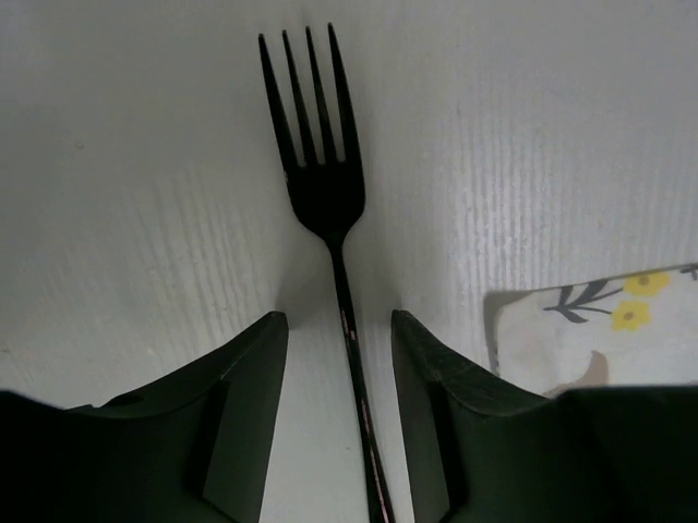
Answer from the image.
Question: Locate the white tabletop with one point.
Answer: column 524, row 142

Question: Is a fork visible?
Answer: Yep.

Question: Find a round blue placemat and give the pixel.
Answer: Not in view.

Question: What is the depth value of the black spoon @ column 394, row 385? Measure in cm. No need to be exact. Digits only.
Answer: Not in view.

